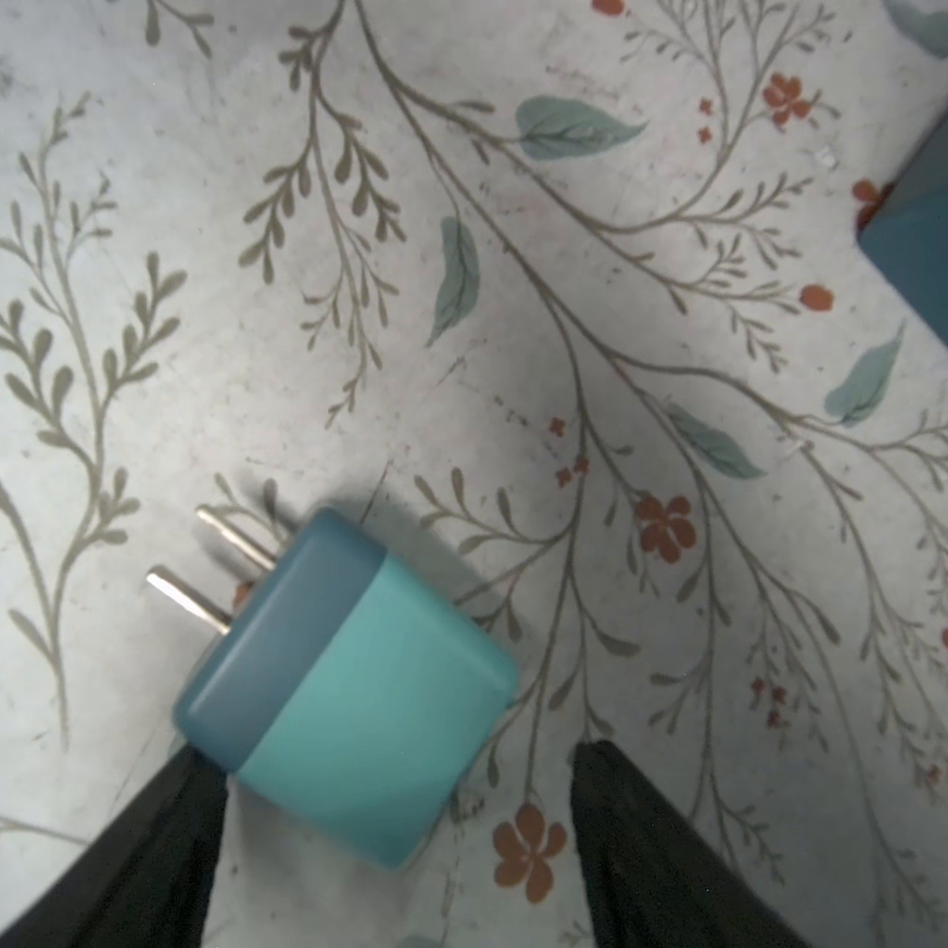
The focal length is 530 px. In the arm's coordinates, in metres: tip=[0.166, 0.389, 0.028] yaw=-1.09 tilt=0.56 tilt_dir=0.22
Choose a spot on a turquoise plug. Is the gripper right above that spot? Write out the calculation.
Turquoise plug: pixel (352, 689)
Spot straight below the gripper: (412, 770)
Error right in the image ~ -0.012 m
Error up in the image ~ 0.016 m
Image right, in the arm's axes = (cos(yaw), sin(yaw)) = (cos(-1.09), sin(-1.09)) = (0.462, -0.887)
Image up, in the arm's axes = (-sin(yaw), cos(yaw)) = (0.887, 0.462)
Move = error right * image right + error up * image up = -0.012 * (0.462, -0.887) + 0.016 * (0.887, 0.462) = (0.009, 0.018) m
Target = tip + move = (0.166, 0.389) + (0.009, 0.018) = (0.175, 0.407) m
Length of the move = sqrt(0.009**2 + 0.018**2) = 0.02012 m
Lined up (within 0.02 m)? 0.02012 >= 0.02, so no
